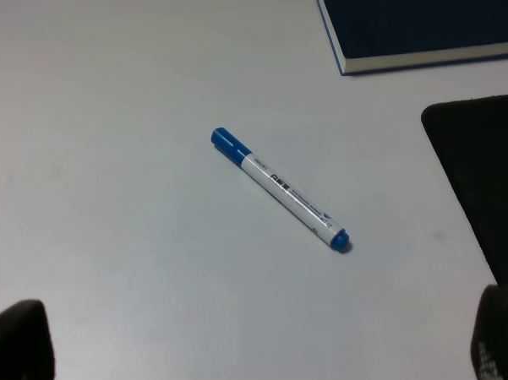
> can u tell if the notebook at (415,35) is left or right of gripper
right
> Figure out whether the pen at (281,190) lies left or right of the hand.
right
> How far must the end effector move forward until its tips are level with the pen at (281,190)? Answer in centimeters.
25.5
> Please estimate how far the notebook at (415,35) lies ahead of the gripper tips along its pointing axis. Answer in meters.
0.399
